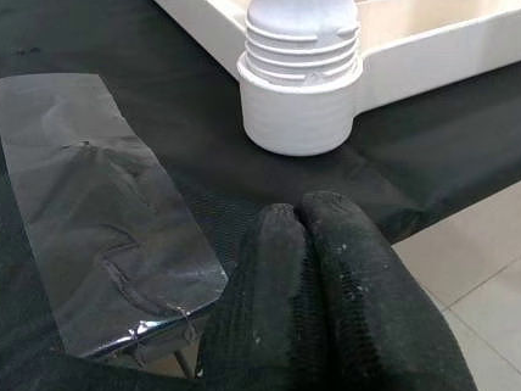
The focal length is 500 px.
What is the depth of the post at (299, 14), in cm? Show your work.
Actual span ≈ 3.9 cm
Edges: (247, 14), (356, 14)
Span in the image = 356 - 247 = 109 px
Distance = focal length * actual span / span in the image = 500 * 3.9 / 109 = 17.9 cm
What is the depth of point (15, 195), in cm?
18.1
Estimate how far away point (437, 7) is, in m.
0.258
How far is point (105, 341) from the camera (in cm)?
13.4
